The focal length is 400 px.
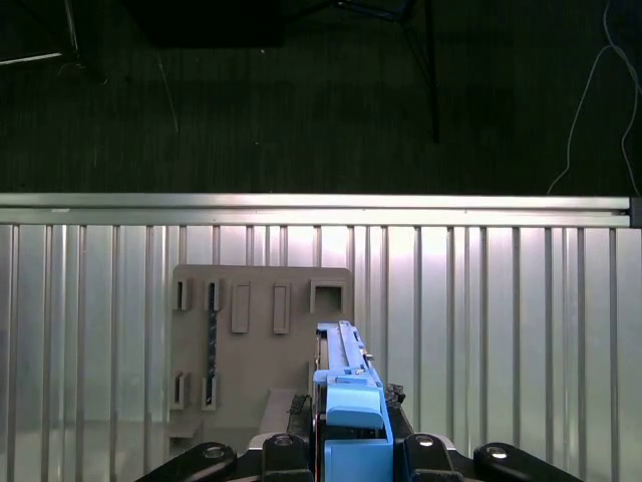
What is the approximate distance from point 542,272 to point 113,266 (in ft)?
1.679

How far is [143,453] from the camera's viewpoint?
46.1 centimetres

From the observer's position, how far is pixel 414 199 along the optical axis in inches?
18.59

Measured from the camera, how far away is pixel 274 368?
0.457m

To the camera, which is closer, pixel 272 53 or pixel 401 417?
pixel 401 417

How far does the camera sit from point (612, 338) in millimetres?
474

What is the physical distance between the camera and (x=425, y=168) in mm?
1298

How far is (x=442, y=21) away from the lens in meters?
1.313

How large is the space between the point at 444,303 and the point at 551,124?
1.153 metres

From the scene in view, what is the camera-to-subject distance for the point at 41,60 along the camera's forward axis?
1125mm

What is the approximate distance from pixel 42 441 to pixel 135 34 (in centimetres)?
126.9

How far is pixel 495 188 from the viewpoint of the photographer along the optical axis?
1304 millimetres

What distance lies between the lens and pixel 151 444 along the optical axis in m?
0.462

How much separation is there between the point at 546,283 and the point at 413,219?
0.586 feet

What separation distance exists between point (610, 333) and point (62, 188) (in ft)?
4.824

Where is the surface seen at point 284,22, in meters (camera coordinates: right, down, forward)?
(-0.118, -0.714, 1.262)

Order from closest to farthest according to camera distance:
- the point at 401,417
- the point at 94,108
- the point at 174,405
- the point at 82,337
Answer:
the point at 401,417
the point at 174,405
the point at 82,337
the point at 94,108

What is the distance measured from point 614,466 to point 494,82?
3.897 ft

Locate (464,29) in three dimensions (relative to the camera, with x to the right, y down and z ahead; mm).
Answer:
(481, -722, 1315)

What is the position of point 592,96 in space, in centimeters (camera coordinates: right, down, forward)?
(91.8, -50.3, 132.8)

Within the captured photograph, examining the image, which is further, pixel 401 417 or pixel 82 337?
pixel 82 337

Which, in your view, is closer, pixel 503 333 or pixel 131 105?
pixel 503 333

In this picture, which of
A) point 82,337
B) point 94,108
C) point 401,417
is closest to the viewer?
point 401,417
